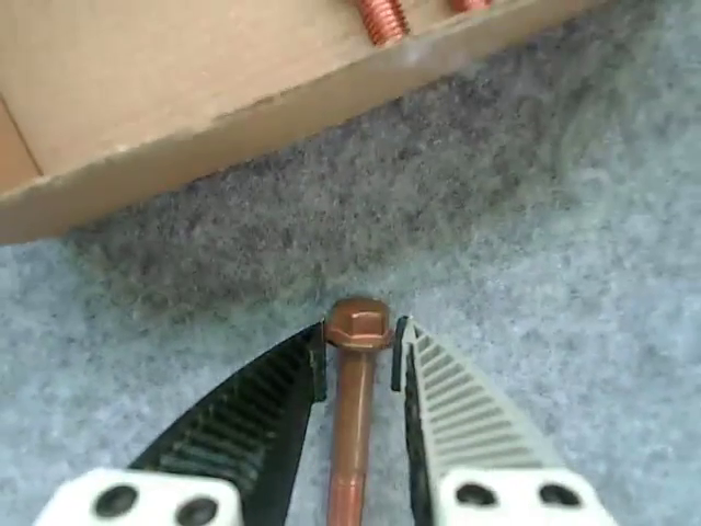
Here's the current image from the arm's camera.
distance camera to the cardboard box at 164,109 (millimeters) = 118
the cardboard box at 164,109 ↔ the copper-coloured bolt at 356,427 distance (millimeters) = 89
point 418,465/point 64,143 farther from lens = point 64,143
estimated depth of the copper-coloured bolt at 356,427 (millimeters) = 121
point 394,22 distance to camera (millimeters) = 110
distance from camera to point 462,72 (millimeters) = 117
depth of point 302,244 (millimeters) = 122
